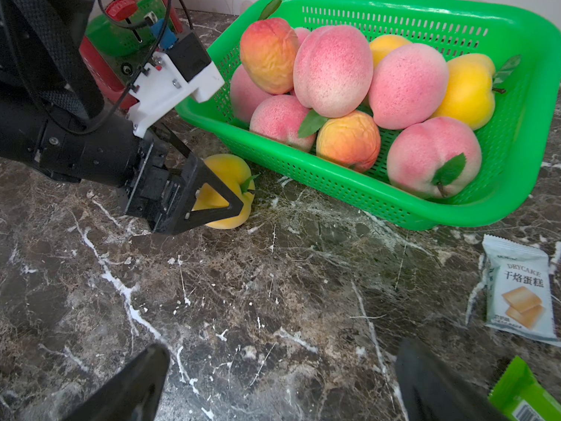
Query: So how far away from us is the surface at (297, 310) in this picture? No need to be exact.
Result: 26 centimetres
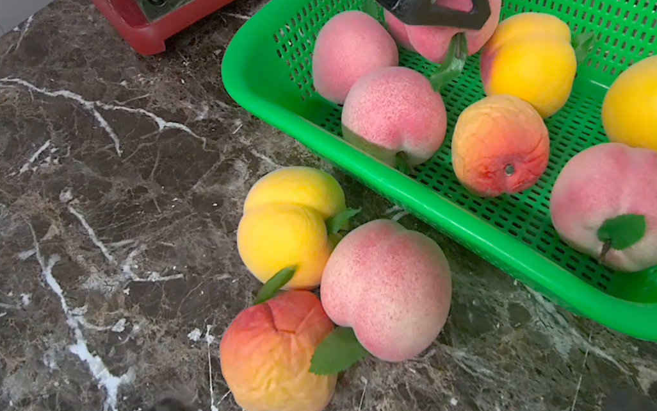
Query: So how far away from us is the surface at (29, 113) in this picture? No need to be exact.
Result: 52 centimetres
